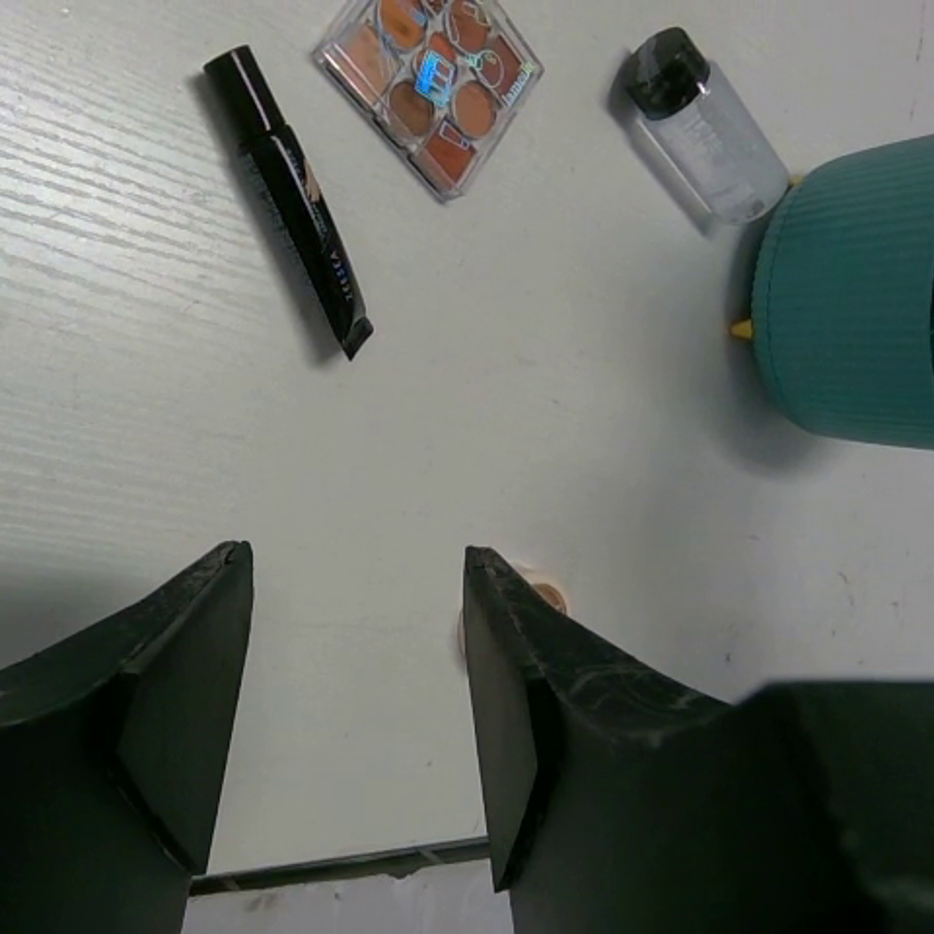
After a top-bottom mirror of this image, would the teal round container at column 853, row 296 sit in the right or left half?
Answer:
right
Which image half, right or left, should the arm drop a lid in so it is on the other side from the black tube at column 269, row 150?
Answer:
right
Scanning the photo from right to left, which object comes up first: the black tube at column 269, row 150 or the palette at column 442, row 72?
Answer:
the palette
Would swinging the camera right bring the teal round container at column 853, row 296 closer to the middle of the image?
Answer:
yes
